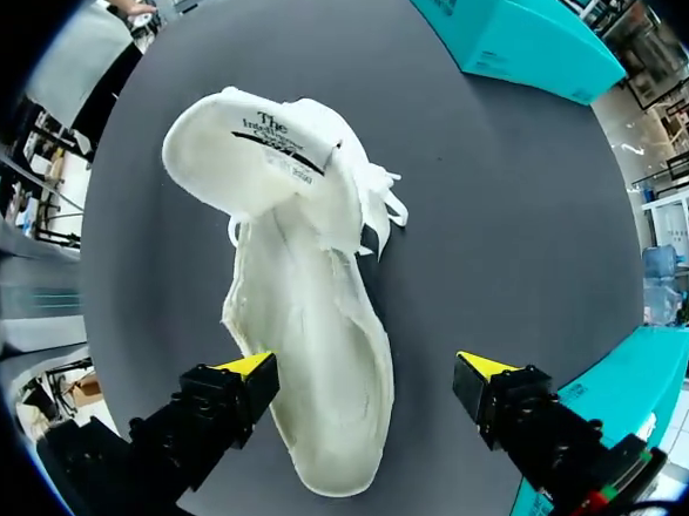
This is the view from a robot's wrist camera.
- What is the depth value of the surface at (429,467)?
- 185mm
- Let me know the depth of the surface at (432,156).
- 219mm
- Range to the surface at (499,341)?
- 196mm
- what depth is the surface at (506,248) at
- 206mm
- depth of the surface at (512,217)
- 209mm
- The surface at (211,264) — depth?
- 220mm
